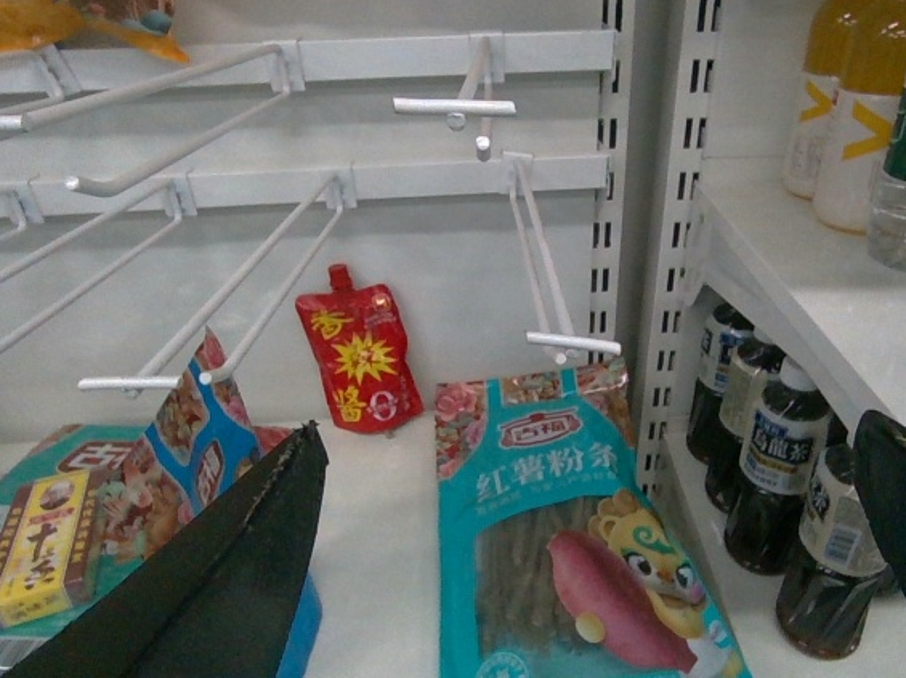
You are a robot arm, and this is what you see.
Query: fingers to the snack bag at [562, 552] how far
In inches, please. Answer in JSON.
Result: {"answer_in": 15.6}
